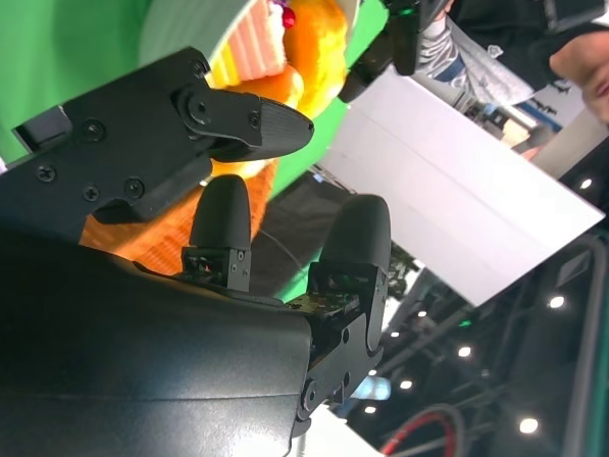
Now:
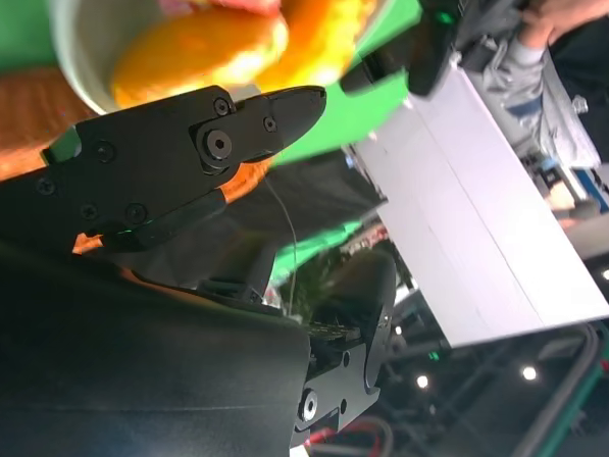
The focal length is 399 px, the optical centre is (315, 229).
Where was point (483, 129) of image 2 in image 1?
[420, 101]
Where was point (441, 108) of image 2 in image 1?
[377, 100]
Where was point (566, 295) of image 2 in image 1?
[557, 217]
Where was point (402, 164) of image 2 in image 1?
[363, 161]
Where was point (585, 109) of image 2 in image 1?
[500, 53]
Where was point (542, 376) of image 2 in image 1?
[568, 300]
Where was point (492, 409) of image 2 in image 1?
[538, 349]
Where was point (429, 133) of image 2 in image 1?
[375, 123]
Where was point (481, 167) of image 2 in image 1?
[434, 135]
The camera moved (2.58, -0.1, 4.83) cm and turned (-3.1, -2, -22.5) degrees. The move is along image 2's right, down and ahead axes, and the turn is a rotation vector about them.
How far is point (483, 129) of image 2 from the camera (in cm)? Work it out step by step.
Same point in image 1: (420, 101)
Lens distortion: small
Corrected for the turn = (420, 101) rotated by (3.1, 2, 22.5) degrees = (483, 130)
Shift in y = 130 - 129 = 1 px, too small to triangulate
Depth ~ 218.0 cm
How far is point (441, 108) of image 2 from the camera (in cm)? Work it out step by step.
Same point in image 1: (377, 100)
Lens distortion: small
Corrected for the turn = (377, 100) rotated by (3.1, 2, 22.5) degrees = (442, 113)
Shift in y = 113 - 108 = 5 px, too small to triangulate
Depth ~ 230.1 cm
